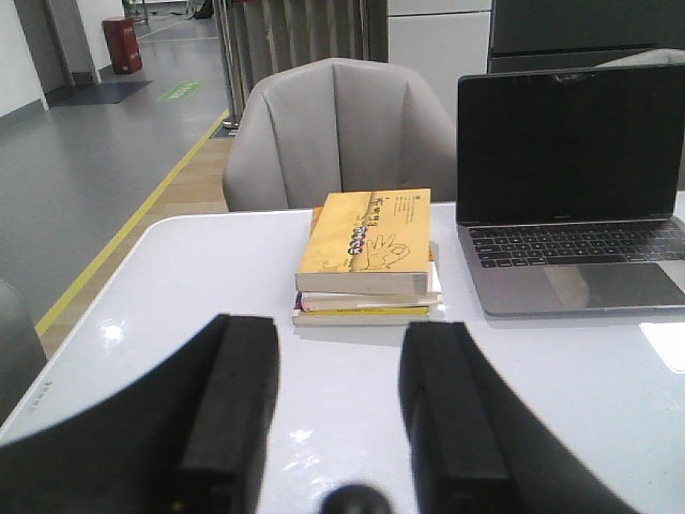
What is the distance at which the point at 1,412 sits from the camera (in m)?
0.65

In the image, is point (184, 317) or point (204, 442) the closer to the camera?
point (204, 442)

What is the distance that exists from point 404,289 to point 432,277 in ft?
0.17

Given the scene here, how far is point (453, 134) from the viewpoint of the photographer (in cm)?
102.4

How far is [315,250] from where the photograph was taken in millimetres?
619

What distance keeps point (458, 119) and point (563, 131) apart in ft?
0.46

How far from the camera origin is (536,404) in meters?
0.48

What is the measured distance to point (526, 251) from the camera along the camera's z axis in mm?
687

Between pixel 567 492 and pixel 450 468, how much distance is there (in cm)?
1.5

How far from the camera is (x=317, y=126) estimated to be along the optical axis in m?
1.09

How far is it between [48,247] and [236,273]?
2190mm

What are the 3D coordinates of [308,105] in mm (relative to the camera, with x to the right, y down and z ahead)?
(-71, -261, 1077)

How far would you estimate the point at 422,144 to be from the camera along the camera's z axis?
3.404 feet

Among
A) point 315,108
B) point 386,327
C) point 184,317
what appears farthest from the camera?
point 315,108

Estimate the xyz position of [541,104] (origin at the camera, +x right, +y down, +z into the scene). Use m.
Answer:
(0.263, -0.171, 0.702)

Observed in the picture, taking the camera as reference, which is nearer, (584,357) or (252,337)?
(252,337)

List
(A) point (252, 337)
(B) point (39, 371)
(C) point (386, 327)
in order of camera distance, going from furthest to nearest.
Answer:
(B) point (39, 371) > (C) point (386, 327) > (A) point (252, 337)

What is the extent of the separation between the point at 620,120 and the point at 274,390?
0.73m

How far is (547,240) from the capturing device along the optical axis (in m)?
0.70

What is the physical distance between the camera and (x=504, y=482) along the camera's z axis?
6.9cm

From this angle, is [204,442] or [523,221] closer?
[204,442]

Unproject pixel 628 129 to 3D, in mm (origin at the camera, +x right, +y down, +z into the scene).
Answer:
(382, -139, 709)

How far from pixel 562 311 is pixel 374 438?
10.29 inches
